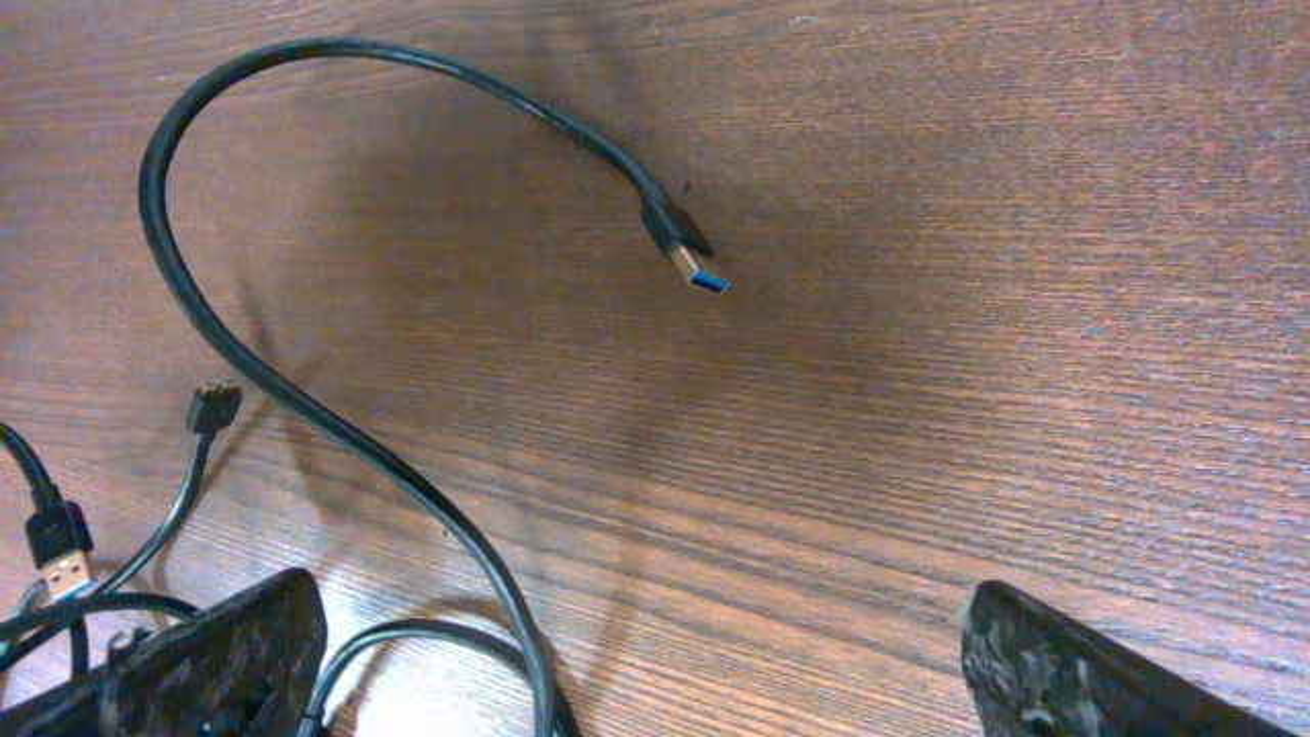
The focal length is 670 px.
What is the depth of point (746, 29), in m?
0.202
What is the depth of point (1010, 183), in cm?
16.6
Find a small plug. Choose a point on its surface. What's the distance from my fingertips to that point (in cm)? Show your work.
Where the fingertips would meet: pixel (647, 610), depth ~ 9.5 cm
Small plug: pixel (670, 226), depth ~ 19.1 cm
Ahead = object depth - fingertip depth = 19.1 - 9.5 = 9.6 cm
Right of the fingertips ~ 0.6 cm
Down from the fingertips ~ -7.5 cm
Straight-line distance = sqrt(ahead**2 + right**2 + down**2) = sqrt(9.6**2 + 0.6**2 + (-7.5)**2) = 12.2 cm
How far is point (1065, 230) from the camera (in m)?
0.159
